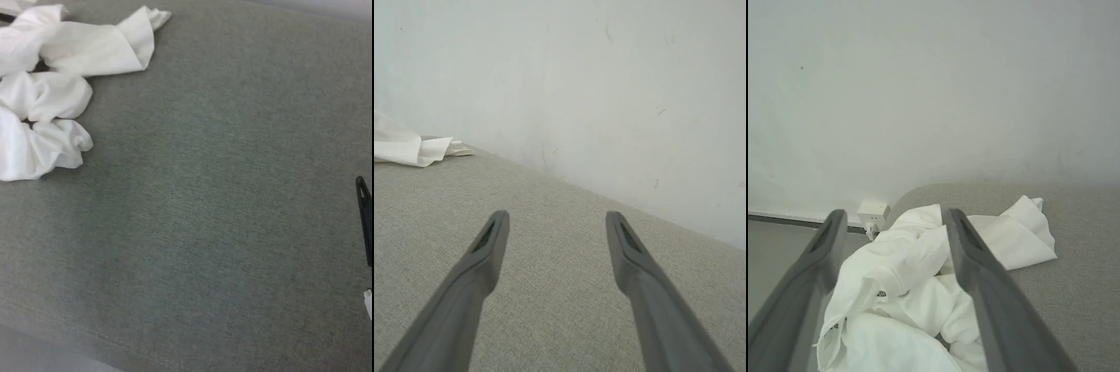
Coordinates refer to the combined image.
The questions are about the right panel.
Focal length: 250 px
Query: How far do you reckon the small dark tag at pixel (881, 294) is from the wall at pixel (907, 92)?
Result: 38.9 centimeters
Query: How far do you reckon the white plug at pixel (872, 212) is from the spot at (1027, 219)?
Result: 52.8 centimeters
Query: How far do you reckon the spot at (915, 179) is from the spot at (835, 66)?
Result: 32.4 centimeters
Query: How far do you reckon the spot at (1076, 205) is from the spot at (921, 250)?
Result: 28.5 centimeters
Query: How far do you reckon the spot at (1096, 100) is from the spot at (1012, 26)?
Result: 18.2 centimeters
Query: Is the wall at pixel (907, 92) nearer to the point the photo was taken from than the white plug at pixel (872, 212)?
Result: Yes
